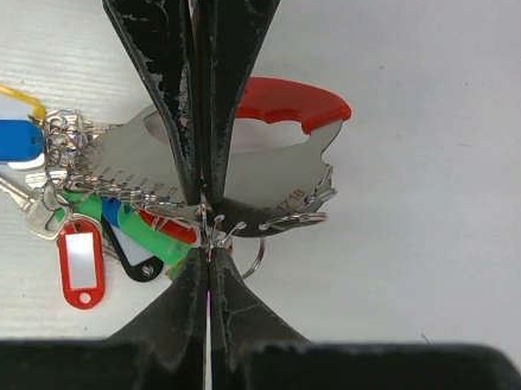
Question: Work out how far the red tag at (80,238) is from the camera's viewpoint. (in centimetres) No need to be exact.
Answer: Approximately 25 centimetres.

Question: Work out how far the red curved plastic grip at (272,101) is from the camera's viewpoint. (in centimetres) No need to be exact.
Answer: Approximately 18 centimetres.

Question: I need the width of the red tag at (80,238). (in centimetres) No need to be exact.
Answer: I'd say 2 centimetres.

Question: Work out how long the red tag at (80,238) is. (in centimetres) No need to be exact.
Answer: It's 5 centimetres long.

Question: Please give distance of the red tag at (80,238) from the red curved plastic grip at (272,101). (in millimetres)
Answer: It's about 130 millimetres.

